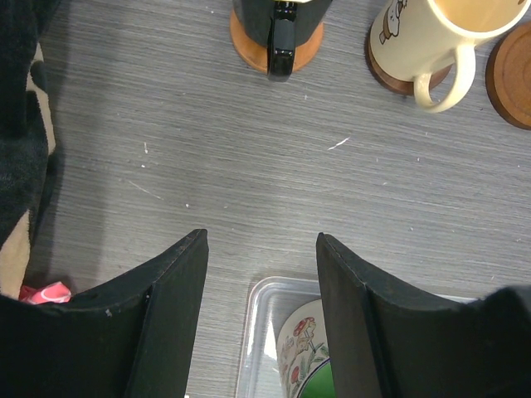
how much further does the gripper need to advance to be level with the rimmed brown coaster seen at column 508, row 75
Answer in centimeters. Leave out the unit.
21.9
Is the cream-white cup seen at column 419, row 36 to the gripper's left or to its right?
right
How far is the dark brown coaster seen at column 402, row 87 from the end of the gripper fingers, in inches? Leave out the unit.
9.8
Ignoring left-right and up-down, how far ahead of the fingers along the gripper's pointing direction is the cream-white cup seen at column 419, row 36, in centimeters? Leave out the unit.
17.1
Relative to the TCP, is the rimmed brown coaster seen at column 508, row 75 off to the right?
yes
